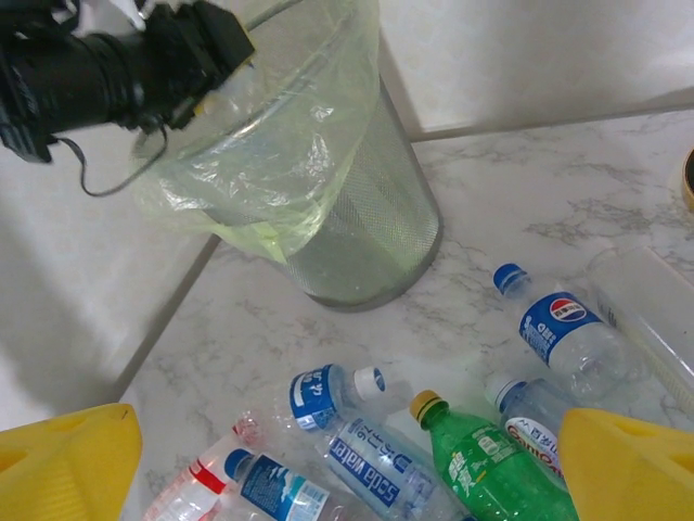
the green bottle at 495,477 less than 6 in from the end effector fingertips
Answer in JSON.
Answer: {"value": false}
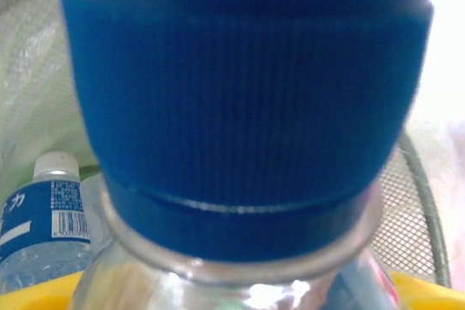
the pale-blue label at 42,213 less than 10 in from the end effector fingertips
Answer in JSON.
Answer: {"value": true}
